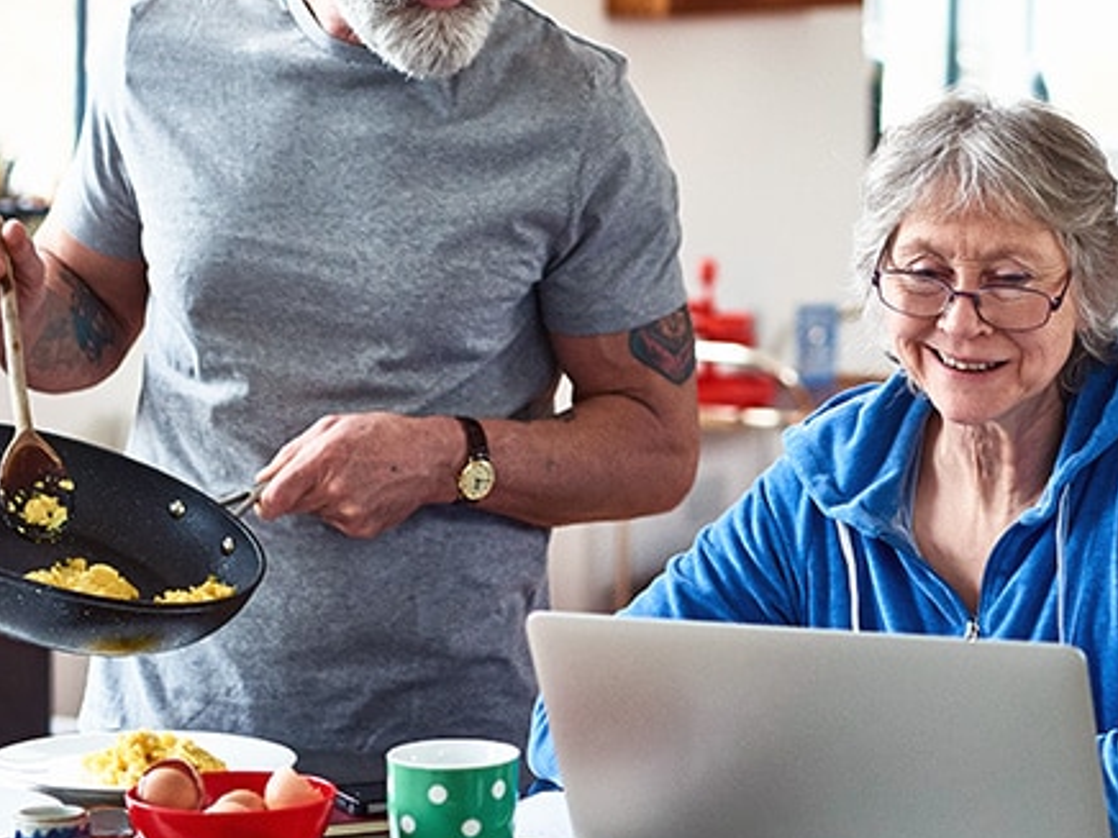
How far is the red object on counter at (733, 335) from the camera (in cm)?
619.9
